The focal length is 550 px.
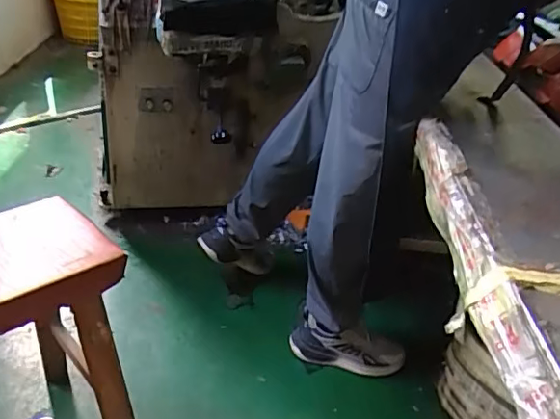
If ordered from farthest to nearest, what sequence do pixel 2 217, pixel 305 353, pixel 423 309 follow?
pixel 423 309, pixel 305 353, pixel 2 217

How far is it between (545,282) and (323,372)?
853 millimetres

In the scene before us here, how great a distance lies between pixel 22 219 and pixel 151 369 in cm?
55.0

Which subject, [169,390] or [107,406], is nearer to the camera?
[107,406]

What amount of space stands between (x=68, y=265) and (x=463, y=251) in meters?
0.552

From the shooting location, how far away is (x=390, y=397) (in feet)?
4.395

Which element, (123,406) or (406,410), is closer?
(123,406)

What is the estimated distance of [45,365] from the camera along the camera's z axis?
1219 millimetres

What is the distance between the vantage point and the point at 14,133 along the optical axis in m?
2.406

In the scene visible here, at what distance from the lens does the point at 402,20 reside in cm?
96.6

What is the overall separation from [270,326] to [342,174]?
1.826 ft

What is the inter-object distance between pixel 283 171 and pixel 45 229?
0.654 meters

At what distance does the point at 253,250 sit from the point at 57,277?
2.726 feet

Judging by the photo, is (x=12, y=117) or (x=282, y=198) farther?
(x=12, y=117)

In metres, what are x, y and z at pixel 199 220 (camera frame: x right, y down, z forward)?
(-0.278, 0.037, 1.876)

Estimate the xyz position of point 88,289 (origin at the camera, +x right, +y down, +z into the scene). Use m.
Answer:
(-0.291, 0.121, 0.816)

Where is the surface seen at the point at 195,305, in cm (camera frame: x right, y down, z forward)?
(-23.6, 26.8, 151.4)

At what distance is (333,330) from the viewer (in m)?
1.342

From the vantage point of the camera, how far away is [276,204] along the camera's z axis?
4.796 feet

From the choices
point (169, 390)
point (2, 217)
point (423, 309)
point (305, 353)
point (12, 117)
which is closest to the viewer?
point (2, 217)

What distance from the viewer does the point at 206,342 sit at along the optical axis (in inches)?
54.78

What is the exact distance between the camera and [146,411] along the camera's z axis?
1.187 metres

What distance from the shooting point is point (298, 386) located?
51.88 inches
